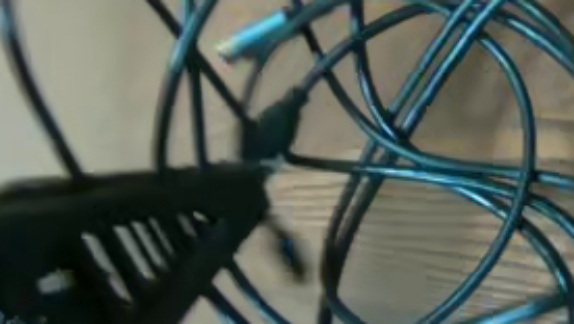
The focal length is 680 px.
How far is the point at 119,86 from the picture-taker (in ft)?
3.094

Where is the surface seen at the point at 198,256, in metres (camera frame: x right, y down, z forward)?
(-0.026, 0.028, 0.208)

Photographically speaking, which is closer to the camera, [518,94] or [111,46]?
[518,94]

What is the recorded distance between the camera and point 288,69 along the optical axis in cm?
39.8

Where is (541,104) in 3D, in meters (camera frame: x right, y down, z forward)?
(0.086, -0.019, 0.219)

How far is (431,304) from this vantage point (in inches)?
10.91

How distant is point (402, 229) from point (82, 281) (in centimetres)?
15.2

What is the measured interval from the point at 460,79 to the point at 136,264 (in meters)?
0.141

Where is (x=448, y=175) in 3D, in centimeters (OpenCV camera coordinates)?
(5.5, 0.4, 22.5)

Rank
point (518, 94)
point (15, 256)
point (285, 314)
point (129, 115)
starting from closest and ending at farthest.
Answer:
point (15, 256) → point (518, 94) → point (285, 314) → point (129, 115)

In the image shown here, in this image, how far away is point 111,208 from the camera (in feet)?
0.634

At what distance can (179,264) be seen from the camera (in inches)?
8.07

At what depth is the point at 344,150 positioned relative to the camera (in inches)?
13.83

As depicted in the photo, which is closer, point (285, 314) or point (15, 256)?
point (15, 256)

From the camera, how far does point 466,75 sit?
257 millimetres

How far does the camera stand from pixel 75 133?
0.920 meters

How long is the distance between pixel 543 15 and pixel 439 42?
38mm

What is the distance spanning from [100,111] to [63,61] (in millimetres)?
82

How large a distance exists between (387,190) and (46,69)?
71.5 centimetres

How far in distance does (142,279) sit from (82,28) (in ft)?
2.626

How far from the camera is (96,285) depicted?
7.56 inches

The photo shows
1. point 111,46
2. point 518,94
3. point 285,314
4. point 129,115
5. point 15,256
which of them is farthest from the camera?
point 111,46

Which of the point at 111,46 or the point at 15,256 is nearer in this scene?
the point at 15,256
